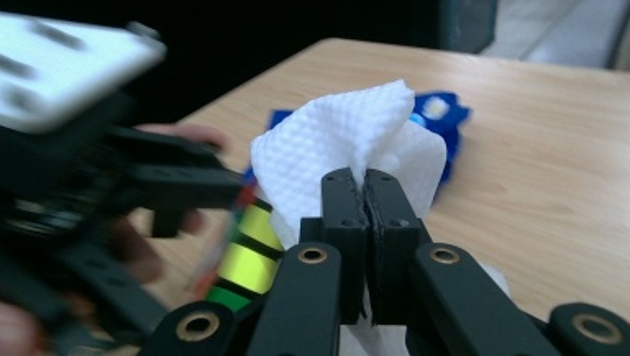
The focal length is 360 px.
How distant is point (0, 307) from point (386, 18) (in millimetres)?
1453

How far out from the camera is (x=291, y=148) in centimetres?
11.3

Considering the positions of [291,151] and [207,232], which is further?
[207,232]

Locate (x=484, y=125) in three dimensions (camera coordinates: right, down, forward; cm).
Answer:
(17.8, -5.5, 36.6)

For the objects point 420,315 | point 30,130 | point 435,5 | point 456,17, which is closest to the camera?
point 420,315

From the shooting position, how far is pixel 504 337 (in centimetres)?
4.9

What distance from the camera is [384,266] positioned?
0.242ft

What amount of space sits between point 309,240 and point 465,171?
0.907ft

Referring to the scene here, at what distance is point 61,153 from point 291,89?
1.437 feet

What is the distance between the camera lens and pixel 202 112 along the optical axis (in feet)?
1.727

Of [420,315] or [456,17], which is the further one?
[456,17]

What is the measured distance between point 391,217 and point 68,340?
0.356 feet

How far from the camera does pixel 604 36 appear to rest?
68.69 inches

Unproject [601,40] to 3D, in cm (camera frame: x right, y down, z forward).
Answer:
(143.7, -69.2, 172.4)

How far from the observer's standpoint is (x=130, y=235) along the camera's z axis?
0.618 feet

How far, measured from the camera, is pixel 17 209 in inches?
4.96

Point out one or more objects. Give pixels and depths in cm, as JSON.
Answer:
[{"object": "white wipe", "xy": [342, 153], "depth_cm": 10.6}]

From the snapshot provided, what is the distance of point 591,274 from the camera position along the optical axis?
22.2 centimetres
